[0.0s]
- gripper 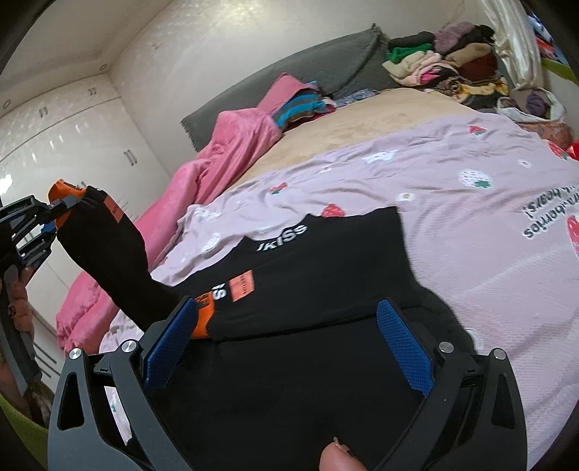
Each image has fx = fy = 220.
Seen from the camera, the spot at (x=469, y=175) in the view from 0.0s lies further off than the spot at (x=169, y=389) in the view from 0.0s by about 7cm.
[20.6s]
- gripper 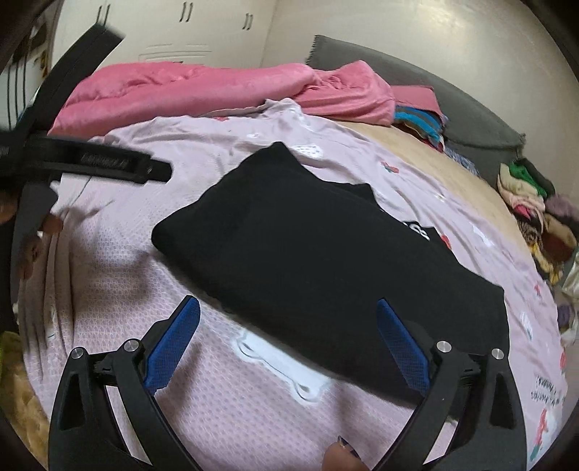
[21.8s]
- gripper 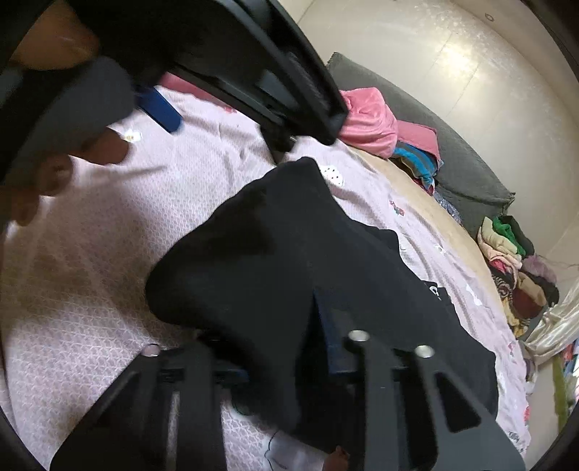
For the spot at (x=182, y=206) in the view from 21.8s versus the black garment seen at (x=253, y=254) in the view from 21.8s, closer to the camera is the black garment seen at (x=253, y=254) in the view from 21.8s.
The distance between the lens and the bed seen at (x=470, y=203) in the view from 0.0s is 25cm.
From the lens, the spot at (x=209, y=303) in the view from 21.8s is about 8cm away.
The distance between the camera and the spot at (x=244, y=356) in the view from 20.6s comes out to 13cm.
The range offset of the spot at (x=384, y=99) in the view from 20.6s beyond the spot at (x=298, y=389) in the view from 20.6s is 96cm.
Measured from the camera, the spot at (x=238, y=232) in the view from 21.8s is 12cm away.
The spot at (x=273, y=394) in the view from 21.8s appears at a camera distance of 8cm.
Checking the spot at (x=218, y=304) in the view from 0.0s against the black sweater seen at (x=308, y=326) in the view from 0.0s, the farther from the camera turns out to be the spot at (x=218, y=304) in the view from 0.0s.
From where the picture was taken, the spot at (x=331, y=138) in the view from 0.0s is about 87cm away.
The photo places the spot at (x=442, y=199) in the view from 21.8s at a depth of 143cm.
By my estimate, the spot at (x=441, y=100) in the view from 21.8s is 140cm from the camera.
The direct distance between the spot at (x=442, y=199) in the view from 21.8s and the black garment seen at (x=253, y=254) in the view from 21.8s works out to 184cm.
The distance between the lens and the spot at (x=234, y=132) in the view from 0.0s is 122cm.
